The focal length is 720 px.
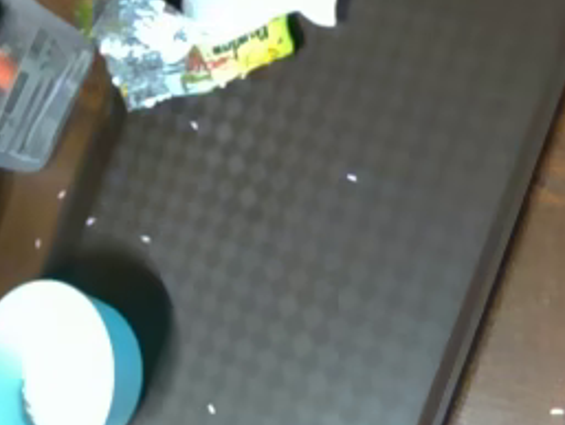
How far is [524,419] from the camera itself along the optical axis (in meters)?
0.371

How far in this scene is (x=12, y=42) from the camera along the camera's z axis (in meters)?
0.474

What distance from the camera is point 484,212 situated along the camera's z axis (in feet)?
1.301

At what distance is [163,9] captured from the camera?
490 mm

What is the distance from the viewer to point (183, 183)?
48.9 cm

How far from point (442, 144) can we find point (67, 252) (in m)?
0.279

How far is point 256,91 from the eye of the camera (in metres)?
0.477

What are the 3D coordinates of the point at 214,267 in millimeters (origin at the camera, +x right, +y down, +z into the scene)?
(-43, 35, 467)

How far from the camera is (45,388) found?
0.495m

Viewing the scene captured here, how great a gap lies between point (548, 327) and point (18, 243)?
1.254 feet

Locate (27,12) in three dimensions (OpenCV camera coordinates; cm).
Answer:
(-16.6, -13.1, 47.7)

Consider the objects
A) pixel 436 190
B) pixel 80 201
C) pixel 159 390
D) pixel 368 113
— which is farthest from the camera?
pixel 80 201

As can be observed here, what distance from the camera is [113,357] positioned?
1.431 ft

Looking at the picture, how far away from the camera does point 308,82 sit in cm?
46.0

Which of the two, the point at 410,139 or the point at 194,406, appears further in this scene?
the point at 194,406

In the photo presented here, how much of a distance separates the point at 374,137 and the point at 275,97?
0.076 metres

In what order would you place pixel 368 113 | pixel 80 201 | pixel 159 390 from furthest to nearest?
pixel 80 201
pixel 159 390
pixel 368 113

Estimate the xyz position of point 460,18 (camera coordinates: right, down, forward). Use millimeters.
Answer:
(108, -117, 423)

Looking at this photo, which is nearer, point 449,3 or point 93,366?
point 449,3

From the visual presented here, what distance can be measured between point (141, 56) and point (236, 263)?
15.7 centimetres

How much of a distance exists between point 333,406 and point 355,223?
0.108m

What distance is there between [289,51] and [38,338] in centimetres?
25.5

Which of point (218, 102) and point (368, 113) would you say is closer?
point (368, 113)
